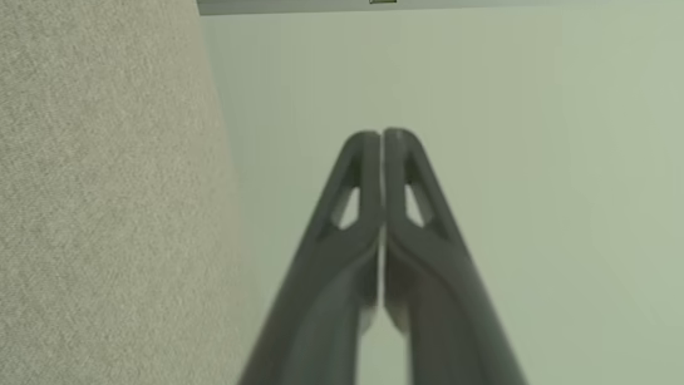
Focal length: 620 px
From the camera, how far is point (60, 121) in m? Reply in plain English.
Roughly 0.253 m.

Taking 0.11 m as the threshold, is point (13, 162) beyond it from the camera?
yes

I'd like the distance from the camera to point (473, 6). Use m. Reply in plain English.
About 0.739 m from the camera.

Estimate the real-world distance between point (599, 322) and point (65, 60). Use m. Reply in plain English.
They're about 1.065 m apart.

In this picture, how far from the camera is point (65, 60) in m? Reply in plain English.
0.254 m or so.

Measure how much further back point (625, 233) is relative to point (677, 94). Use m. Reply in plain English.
Point (625, 233) sits 0.164 m further back.

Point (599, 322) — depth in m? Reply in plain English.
Roughly 1.103 m from the viewpoint.

